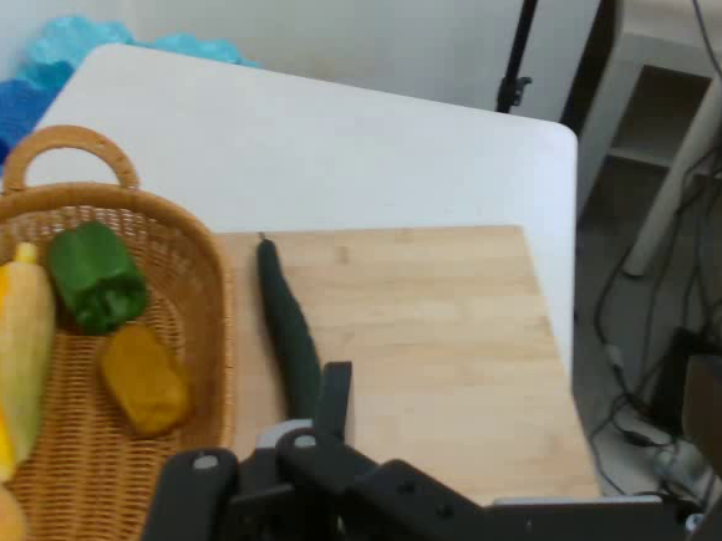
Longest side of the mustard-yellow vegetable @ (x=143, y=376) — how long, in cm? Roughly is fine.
Probably 9 cm.
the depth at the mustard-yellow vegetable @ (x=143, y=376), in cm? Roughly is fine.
The mustard-yellow vegetable @ (x=143, y=376) sits about 56 cm away.
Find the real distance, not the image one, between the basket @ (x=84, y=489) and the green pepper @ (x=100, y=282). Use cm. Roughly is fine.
About 16 cm apart.
